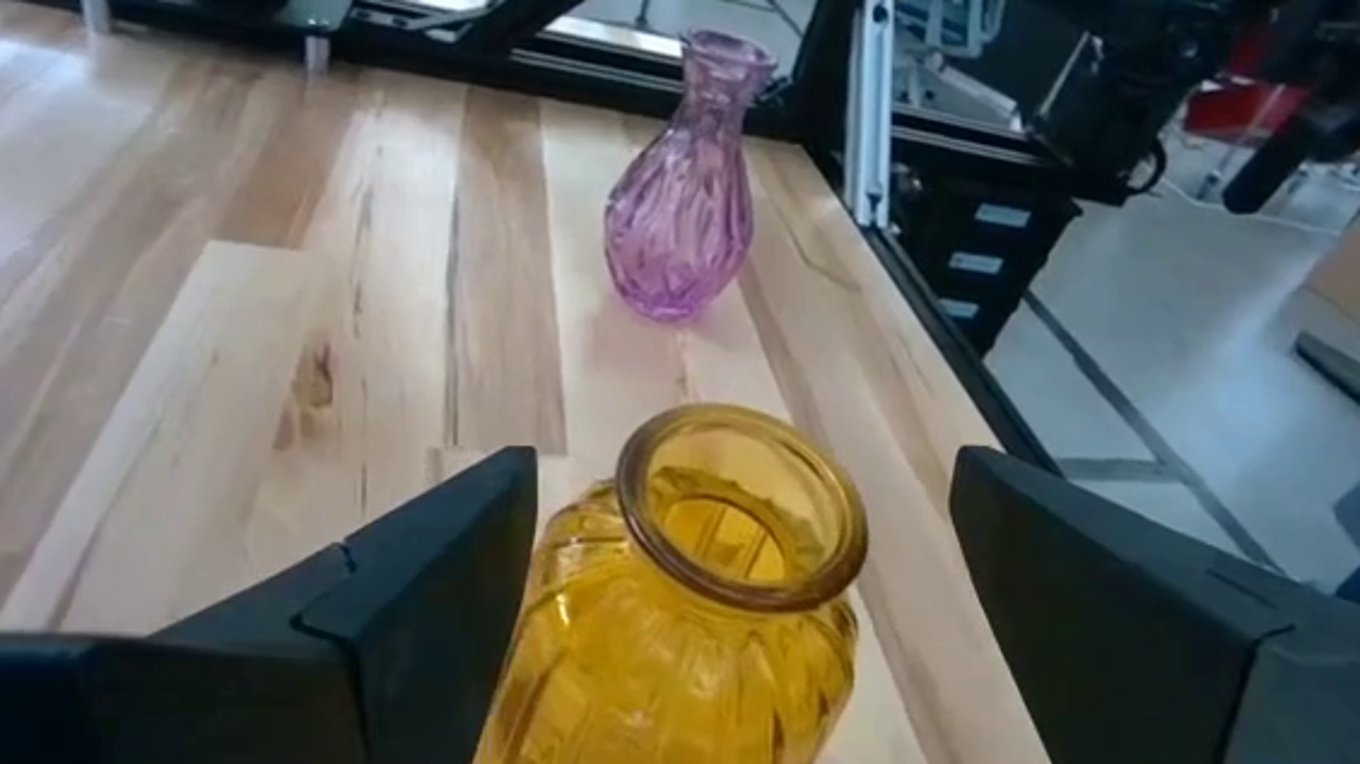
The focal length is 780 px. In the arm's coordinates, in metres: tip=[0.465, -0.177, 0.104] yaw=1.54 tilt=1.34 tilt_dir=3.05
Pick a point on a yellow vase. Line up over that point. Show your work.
Yellow vase: at (676, 673)
Where the gripper would land: (725, 557)
Error right in the image ≈ -0.006 m
Error up in the image ≈ -0.015 m
Image right, in the arm's axes = (cos(yaw), sin(yaw)) = (cos(1.54), sin(1.54)) = (0.031, 1.000)
Image up, in the arm's axes = (-sin(yaw), cos(yaw)) = (-1.000, 0.031)
Move = error right × image right + error up × image up = -0.006 × (0.031, 1.000) + (-0.015) × (-1.000, 0.031) = (0.015, -0.006) m
Goal = tip + move = (0.465, -0.177) + (0.015, -0.006) = (0.480, -0.183) m
Length of the move = √(0.015² + (-0.006)²) = 0.016 m
Lined up already (within 0.02 m)? 0.016 < 0.02, so yes
